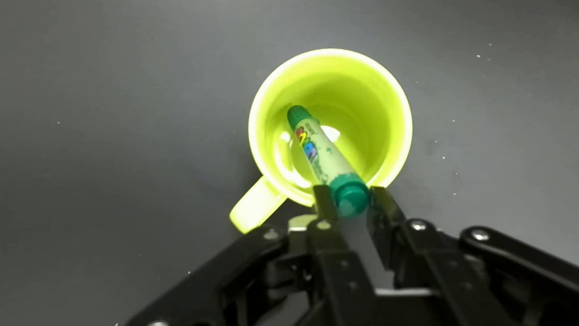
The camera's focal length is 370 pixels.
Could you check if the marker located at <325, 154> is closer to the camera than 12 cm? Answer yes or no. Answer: no
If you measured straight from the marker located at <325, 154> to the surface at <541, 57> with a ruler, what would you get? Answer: 21.2 cm
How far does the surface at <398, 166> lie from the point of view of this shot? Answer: 18.9 cm
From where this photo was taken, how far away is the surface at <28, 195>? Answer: 29.3 cm
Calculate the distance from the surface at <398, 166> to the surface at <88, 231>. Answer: 24.3 cm
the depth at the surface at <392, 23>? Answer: 29.6 cm
